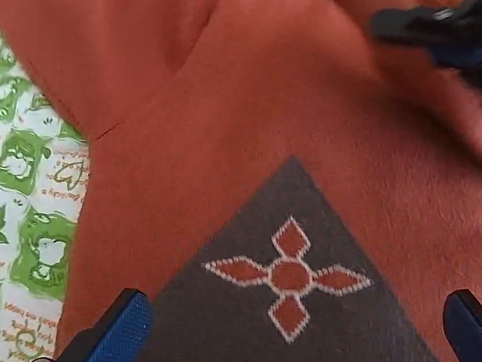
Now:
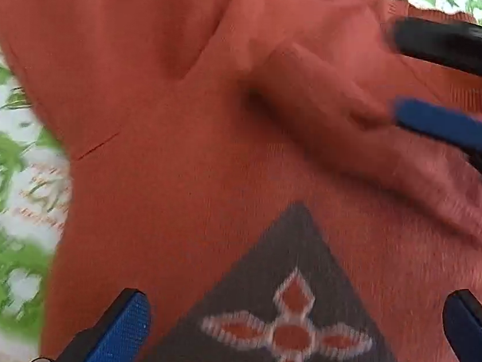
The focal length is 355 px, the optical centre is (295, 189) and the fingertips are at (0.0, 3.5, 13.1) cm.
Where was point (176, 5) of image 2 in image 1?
[172, 8]
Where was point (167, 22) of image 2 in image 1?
[164, 23]
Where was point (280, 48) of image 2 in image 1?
[270, 34]
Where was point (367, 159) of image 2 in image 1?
[356, 113]
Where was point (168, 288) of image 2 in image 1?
[173, 241]
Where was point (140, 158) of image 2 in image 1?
[147, 135]
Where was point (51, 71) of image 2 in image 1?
[67, 76]
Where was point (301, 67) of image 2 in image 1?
[291, 49]
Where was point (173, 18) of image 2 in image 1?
[170, 19]
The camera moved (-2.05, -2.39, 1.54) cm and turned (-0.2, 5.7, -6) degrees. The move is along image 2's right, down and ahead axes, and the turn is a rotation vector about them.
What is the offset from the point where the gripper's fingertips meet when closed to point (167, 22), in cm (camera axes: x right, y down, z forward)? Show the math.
Same point in image 1: (164, 23)
Lens distortion: large, but it mostly cancels out here
With the camera's turn undone = (164, 23) rotated by (0.2, -5.7, 6) degrees = (141, -1)
Disparity in x = 141 - 167 = -26 px
Pixels from centre = 141 - 295 = -154 px
Depth = (focal length * move right - pixels from centre * move ahead) / disparity = (355 * (-2.05) - (-154) * 1.54) / (-26) = (-727.75 - (-237.16)) / (-26) = -490.59 / (-26) = 18.9 cm
Right of the camera ≈ -7.9 cm
Down from the camera ≈ -10.2 cm
Offset = (right, down, depth) - fingertips = (-7.9, -10.2, 18.9) - (0.0, 3.5, 13.1) = (-7.9, -13.7, 5.8) cm
Would closing now pinch that exact spot? no
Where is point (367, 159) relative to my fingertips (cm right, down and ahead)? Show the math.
Same point in image 1: (356, 113)
Lens distortion: small
With the camera's turn undone = (356, 113) rotated by (0.2, -5.7, 6) degrees = (328, 118)
Disparity in y = 118 - 159 = -41 px
Pixels from centre = 118 - 189 = -71 px
Depth = (focal length * move down - pixels from centre * move ahead) / disparity = (355 * (-2.39) - (-71) * 1.54) / (-41) = (-848.45 - (-109.34)) / (-41) = -739.11 / (-41) = 18.0 cm
Right of the camera = (x - centre x) * depth / focal length = (367 - 295) * 18.0 / 355 = 3.7 cm
Down from the camera = (y - centre y) * depth / focal length = (159 - 189) * 18.0 / 355 = -1.5 cm
Offset = (right, down, depth) - fingertips = (3.7, -1.5, 18.0) - (0.0, 3.5, 13.1) = (3.7, -5.0, 4.9) cm
Would closing now pinch that exact spot? no
